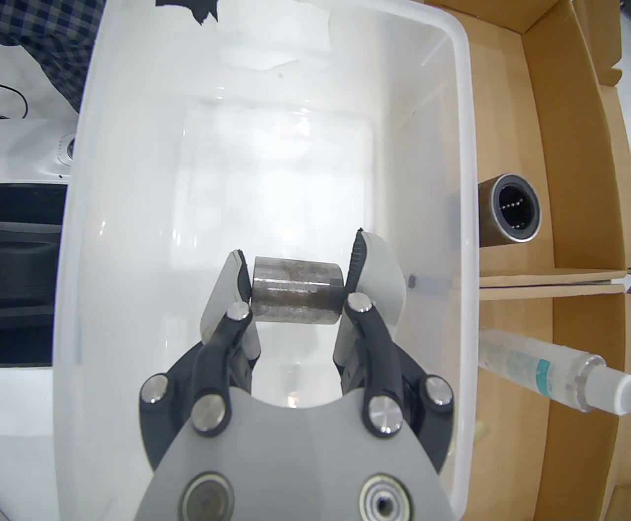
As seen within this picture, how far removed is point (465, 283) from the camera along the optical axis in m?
0.117

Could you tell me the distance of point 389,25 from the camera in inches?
5.61

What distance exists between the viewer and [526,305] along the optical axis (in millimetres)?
235

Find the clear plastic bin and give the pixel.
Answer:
(463, 148)

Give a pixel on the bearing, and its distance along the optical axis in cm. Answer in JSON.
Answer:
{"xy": [510, 209], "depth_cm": 17.5}

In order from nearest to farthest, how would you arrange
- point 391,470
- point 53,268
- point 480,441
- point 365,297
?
point 391,470
point 365,297
point 480,441
point 53,268

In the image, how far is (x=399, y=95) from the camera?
170 mm

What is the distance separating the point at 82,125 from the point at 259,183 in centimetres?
11.7

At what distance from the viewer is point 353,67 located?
0.583 feet

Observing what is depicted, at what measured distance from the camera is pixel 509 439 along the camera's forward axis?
22.2cm

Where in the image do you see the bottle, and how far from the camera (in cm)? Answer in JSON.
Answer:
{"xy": [542, 367], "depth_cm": 15.2}

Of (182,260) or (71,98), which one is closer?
(182,260)

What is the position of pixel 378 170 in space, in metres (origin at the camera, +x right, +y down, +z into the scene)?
(0.066, -0.071, 0.212)

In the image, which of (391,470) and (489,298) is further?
(489,298)

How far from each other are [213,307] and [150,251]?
127mm

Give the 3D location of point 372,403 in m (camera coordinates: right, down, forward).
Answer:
(0.017, 0.038, 0.056)

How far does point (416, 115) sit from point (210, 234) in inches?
6.94

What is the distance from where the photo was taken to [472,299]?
11.6 centimetres

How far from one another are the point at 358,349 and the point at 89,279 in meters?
0.136

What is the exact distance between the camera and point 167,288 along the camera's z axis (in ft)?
0.610
